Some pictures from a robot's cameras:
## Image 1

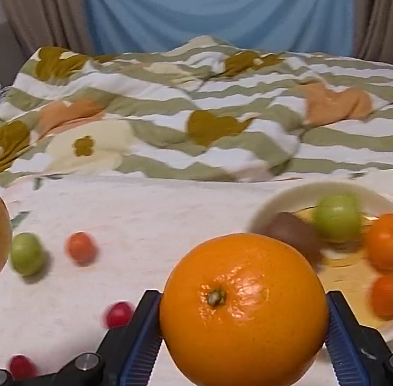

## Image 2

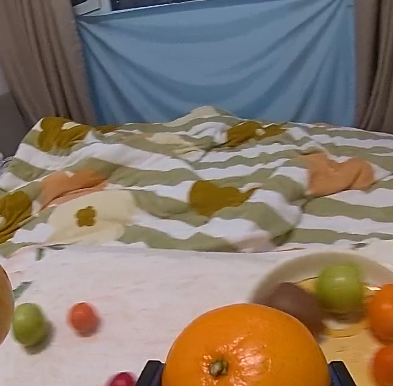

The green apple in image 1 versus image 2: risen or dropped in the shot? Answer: risen
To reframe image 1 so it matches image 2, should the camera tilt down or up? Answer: up
